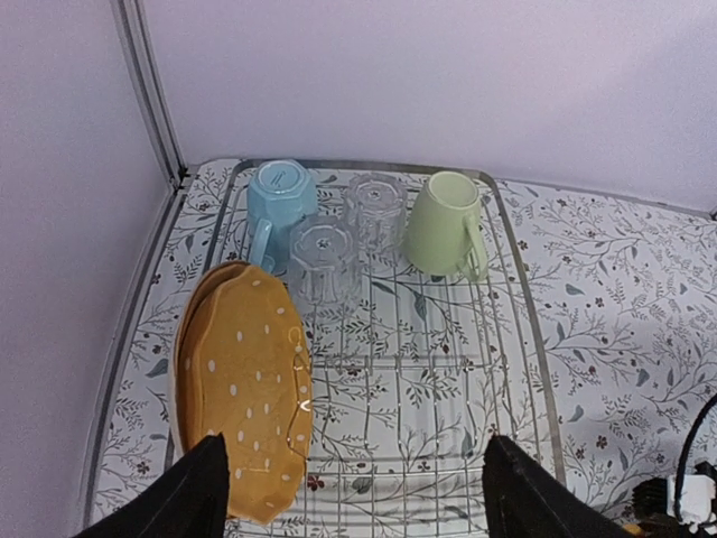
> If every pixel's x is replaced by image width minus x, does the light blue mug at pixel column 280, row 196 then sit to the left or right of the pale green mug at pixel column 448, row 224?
Right.
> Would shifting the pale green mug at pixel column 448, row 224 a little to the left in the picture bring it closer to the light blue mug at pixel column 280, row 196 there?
Yes.
